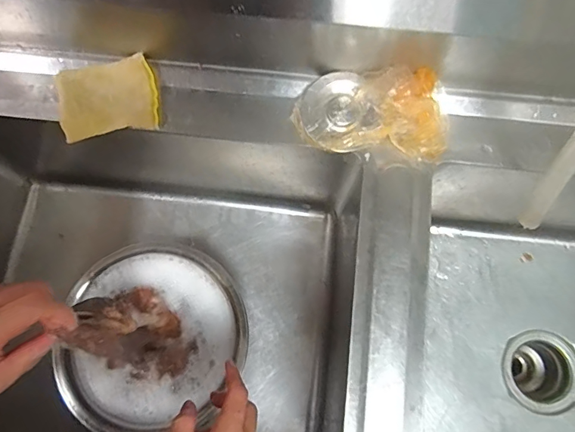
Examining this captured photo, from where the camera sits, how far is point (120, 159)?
0.644 metres

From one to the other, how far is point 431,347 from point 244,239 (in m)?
0.326

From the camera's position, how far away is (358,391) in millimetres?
396

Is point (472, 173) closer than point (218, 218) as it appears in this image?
Yes

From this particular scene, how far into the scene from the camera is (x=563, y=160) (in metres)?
0.370

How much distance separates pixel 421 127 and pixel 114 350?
47.7cm

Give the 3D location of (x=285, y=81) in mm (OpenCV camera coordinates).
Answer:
(-2, -145, 462)

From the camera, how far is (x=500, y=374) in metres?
0.638

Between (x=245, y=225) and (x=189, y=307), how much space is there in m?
0.159

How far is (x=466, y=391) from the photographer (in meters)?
0.629

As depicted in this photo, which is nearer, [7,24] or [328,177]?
[7,24]

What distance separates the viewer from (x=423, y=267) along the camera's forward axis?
1.402 feet

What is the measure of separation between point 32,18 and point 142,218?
0.327 m

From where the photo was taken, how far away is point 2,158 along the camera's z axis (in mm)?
607

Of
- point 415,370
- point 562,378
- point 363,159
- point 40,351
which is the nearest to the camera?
point 40,351

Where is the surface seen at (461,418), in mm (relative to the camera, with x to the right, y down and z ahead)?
(247, 288, 618)

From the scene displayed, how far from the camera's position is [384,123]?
0.439 meters

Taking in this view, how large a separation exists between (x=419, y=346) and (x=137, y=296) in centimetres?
37.4

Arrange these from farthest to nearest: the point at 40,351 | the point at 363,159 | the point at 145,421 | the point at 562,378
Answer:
1. the point at 562,378
2. the point at 145,421
3. the point at 363,159
4. the point at 40,351

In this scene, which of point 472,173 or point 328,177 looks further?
point 328,177

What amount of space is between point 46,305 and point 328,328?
1.366ft

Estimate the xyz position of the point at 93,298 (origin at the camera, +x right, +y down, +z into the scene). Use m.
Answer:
(-0.263, 0.111, 0.571)

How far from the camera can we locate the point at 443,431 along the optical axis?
61.2 cm
